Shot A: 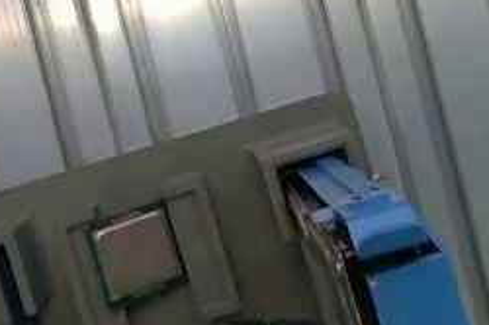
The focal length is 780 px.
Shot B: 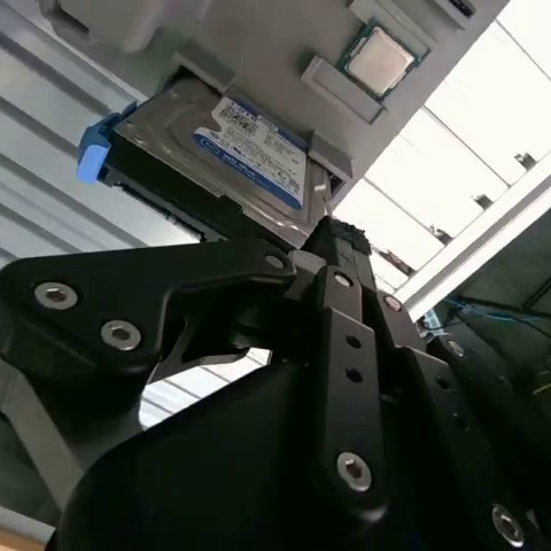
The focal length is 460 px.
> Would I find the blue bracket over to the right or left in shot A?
right
